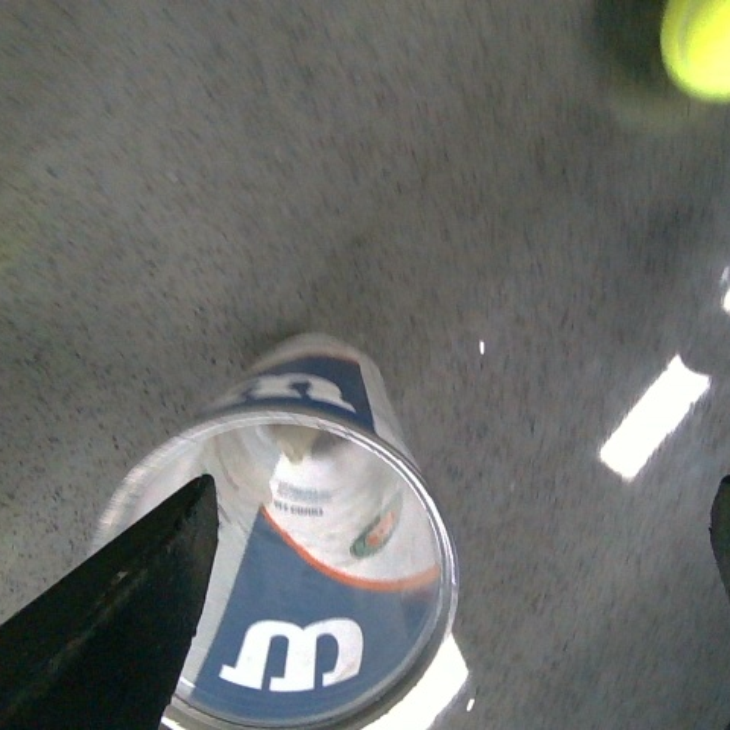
(1) In your own frame, how far and which ways do you need to move to touch the tennis ball at (729, 49)? No need to be exact. Don't use digits.
Solution: right by six inches / up by two inches / forward by nine inches
